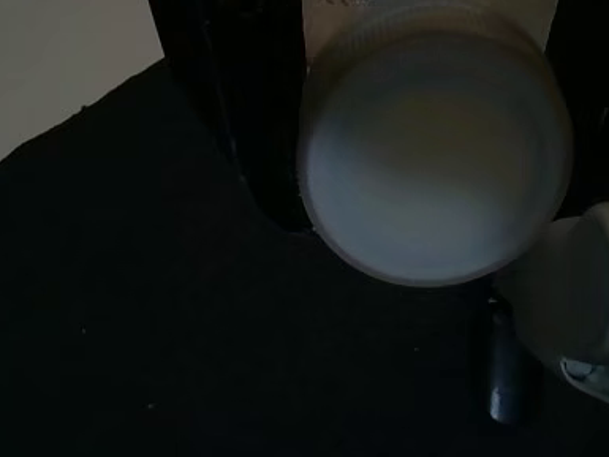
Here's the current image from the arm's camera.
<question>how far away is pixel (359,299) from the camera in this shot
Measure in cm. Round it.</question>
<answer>About 57cm.</answer>
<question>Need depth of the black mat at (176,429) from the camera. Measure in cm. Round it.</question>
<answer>About 56cm.</answer>
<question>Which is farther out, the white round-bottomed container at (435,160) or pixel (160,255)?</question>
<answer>Pixel (160,255).</answer>
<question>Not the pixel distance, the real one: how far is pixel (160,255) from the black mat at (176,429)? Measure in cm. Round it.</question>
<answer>About 17cm.</answer>
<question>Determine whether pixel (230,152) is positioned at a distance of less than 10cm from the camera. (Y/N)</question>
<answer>Y.</answer>
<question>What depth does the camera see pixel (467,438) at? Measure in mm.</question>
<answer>About 508mm.</answer>
